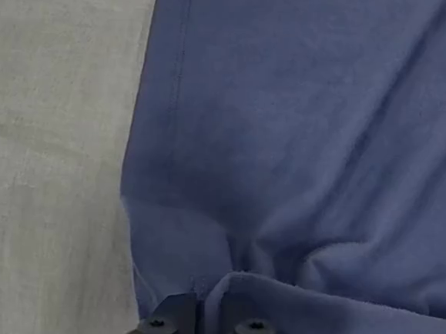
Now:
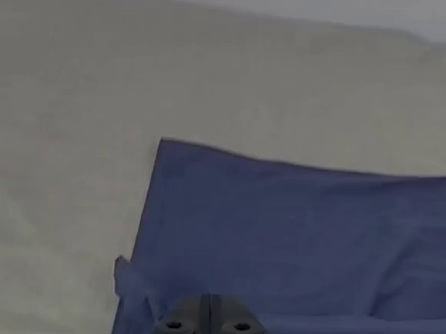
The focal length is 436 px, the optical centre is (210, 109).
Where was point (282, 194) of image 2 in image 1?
out of view
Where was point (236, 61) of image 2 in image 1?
out of view
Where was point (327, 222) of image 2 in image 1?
out of view
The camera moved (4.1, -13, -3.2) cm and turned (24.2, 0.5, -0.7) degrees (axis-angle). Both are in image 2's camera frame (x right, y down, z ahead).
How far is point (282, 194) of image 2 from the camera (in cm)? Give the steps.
Same point in image 1: out of view, so can't triangulate
Estimated depth ≈ 45.5 cm
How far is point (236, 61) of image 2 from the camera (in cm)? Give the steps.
Same point in image 1: out of view, so can't triangulate
Estimated depth ≈ 76.1 cm
